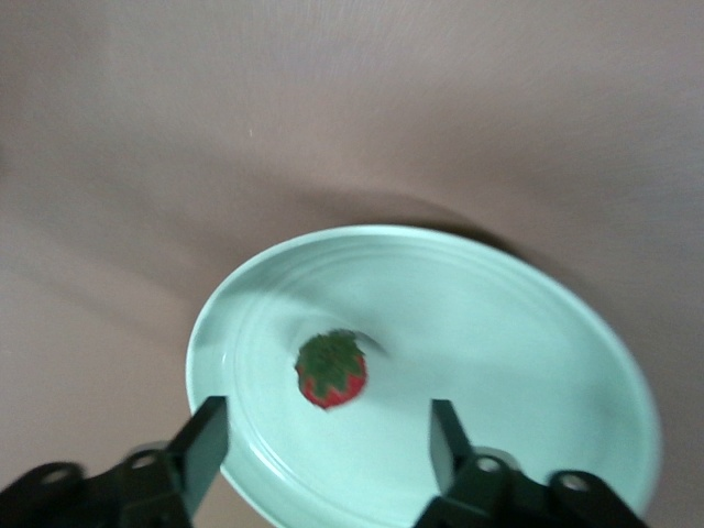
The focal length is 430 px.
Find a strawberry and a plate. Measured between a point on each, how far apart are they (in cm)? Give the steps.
Strawberry: at (331, 369), depth ≈ 17.7 cm
Plate: at (527, 364), depth ≈ 17.7 cm
Gap in the image plane ≈ 8.2 cm
Depth gap = 17.7 - 17.7 = 0.0 cm
Distance = sqrt(gap in the image plane^2 + depth gap^2) = sqrt(8.2^2 + 0.0^2) = 8.2 cm
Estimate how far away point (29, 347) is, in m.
0.265
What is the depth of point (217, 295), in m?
0.175
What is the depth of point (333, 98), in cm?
15.7
